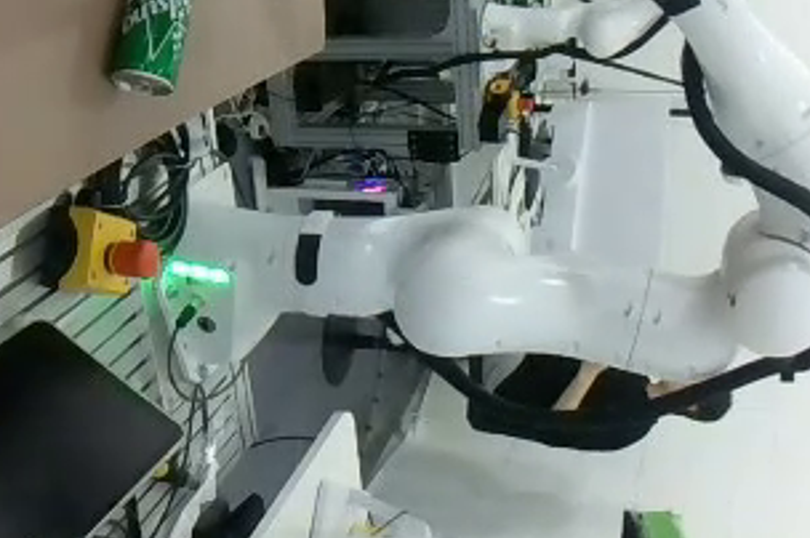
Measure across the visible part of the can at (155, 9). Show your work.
Actual size ~ 5.4 cm
Edge pixels: (125, 4), (191, 17)
Size in pixels = sqrt((191 - 125)**2 + (17 - 4)**2) = 67 px
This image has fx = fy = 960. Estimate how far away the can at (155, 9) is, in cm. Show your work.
Depth = focal length * actual size / size in pixels = 960 * 5.4 / 67 = 77.4 cm
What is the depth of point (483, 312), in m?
0.972
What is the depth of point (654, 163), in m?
2.801
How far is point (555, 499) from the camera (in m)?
3.957
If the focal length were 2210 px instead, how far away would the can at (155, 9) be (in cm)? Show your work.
Depth = focal length * actual size / size in pixels = 2210 * 5.4 / 67 = 178.1 cm
